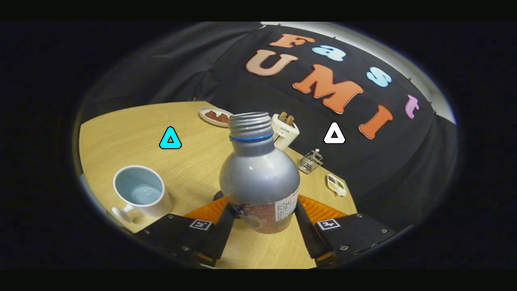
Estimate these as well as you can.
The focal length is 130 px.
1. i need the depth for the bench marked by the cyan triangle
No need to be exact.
317 mm.
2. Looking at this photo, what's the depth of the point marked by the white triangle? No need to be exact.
719 mm.
